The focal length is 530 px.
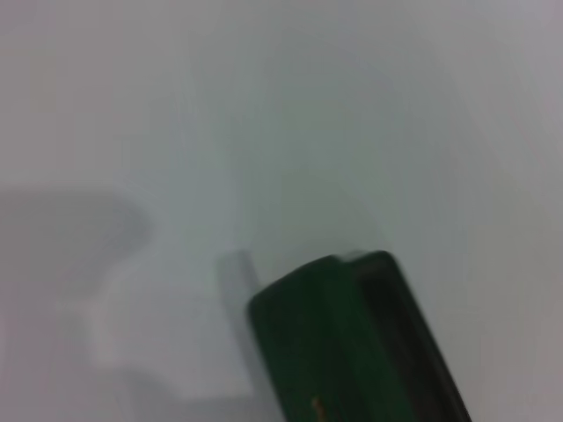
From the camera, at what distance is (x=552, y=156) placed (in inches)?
12.19

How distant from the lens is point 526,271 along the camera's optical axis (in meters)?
0.29

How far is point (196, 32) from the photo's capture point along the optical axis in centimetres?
29.2

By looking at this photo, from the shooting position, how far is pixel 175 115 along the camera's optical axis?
0.28m

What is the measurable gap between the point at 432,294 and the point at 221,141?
0.13 meters

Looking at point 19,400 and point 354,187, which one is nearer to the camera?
point 19,400

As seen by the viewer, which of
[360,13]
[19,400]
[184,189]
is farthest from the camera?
[360,13]

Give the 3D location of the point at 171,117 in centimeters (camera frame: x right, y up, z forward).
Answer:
(-5.4, 5.0, 27.7)

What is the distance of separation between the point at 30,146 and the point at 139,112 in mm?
54

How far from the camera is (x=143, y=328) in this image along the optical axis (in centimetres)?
24.6

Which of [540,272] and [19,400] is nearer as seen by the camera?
[19,400]

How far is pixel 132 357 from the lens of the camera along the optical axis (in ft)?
0.79

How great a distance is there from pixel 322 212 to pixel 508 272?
0.340 ft

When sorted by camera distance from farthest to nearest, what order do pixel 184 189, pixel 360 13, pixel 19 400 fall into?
pixel 360 13 > pixel 184 189 > pixel 19 400

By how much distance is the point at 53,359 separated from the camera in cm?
23.7

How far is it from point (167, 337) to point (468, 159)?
7.35 inches

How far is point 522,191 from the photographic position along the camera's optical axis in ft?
0.98

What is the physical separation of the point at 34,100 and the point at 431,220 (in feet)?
0.69

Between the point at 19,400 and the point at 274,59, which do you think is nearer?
the point at 19,400

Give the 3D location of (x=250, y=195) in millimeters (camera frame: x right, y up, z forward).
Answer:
(-13, 9, 272)

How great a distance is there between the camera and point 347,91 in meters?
0.30

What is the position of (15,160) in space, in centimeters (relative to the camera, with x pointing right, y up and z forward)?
(-12.4, 2.5, 25.8)

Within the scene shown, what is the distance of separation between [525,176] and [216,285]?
18.3 centimetres
